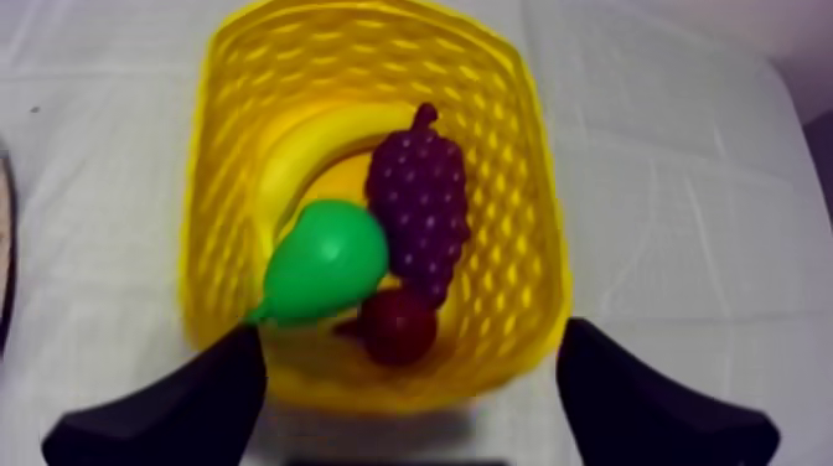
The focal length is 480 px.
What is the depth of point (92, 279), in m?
0.250
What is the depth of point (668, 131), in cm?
43.3
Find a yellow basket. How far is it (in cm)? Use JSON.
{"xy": [305, 53], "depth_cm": 26.9}
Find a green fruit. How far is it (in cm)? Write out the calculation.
Pixel: (327, 263)
Endpoints: (307, 323), (349, 203)
Size in pixels = sqrt((349 - 307)^2 + (323 - 203)^2) = 127 px
True size ≈ 6.8 cm
Distance = focal length * true size / size in pixels = 480 * 6.8 / 127 = 25.7 cm
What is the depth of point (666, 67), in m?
0.468
